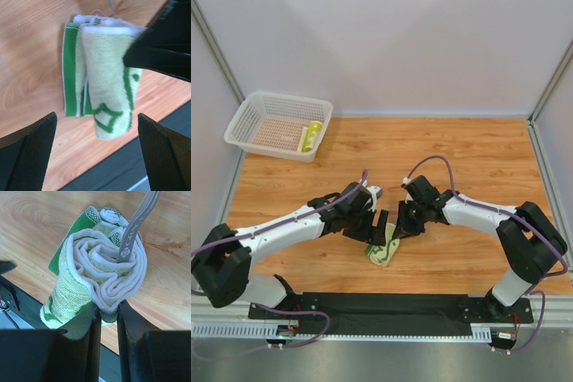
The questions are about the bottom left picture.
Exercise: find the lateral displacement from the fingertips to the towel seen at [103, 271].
left by 0.004 m
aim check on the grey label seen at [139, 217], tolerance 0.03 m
no
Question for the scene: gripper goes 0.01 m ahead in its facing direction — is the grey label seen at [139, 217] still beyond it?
yes
